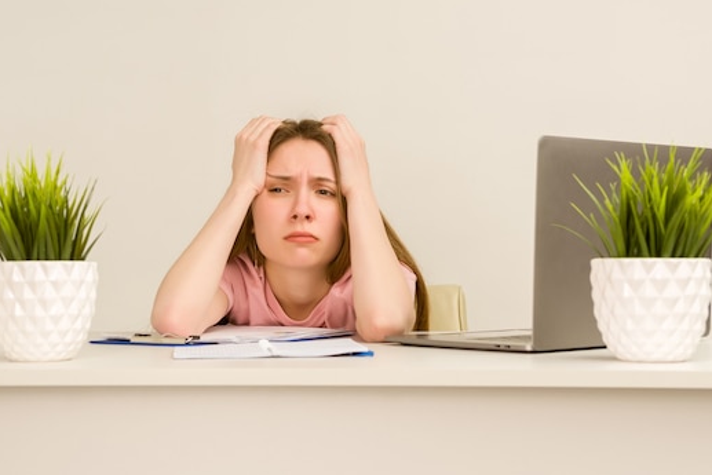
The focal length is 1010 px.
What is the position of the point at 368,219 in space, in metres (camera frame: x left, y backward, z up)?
(-0.02, -1.97, 0.04)

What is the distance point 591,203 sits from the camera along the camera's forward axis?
132 cm

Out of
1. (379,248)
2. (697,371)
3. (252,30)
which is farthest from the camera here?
(252,30)

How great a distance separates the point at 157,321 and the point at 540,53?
6.71 feet

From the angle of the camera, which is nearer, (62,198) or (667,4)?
(62,198)

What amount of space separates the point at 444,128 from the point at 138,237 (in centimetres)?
110

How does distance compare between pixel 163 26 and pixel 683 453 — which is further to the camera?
pixel 163 26

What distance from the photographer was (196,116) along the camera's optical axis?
340cm

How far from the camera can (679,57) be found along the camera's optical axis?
3.46 metres

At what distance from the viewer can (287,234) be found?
6.64ft

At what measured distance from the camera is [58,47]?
339 cm

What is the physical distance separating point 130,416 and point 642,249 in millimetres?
610

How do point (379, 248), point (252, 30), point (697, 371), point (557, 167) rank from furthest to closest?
point (252, 30) > point (379, 248) > point (557, 167) > point (697, 371)

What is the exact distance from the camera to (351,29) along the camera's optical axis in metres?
3.42

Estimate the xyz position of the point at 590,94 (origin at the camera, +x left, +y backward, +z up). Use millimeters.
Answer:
(-798, -3454, 488)

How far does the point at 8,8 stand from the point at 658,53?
2.22m

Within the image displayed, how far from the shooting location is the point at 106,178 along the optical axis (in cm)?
340

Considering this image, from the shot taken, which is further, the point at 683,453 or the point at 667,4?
the point at 667,4

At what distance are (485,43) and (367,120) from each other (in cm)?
48

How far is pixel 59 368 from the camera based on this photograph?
1.07m

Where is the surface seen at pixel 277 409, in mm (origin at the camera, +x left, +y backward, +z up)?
(83, -1063, -183)

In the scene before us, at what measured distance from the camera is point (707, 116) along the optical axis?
3449 mm

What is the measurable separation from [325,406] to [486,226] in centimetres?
244
